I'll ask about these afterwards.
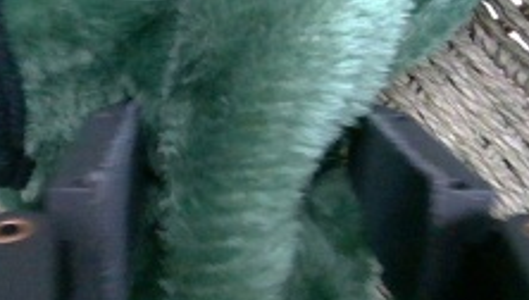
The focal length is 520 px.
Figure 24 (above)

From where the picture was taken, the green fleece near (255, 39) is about 8 centimetres away.
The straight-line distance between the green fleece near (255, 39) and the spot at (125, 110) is 3 centimetres.
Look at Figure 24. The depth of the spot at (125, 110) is 9 centimetres.
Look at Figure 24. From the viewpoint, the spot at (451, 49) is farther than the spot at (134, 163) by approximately 7 centimetres.
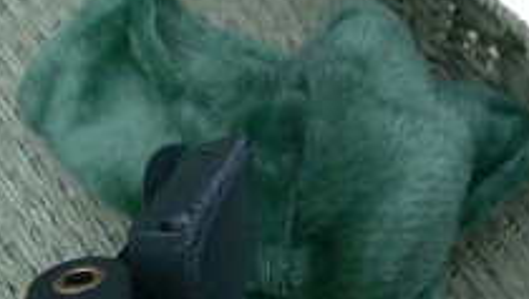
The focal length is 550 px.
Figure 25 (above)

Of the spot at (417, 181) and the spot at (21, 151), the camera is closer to the spot at (417, 181).
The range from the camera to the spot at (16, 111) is 26 centimetres.
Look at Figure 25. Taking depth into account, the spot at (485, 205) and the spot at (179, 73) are 13 centimetres apart.
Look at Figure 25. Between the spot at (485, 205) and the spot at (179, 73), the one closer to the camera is the spot at (485, 205).
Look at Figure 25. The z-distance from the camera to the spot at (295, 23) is 24 centimetres.
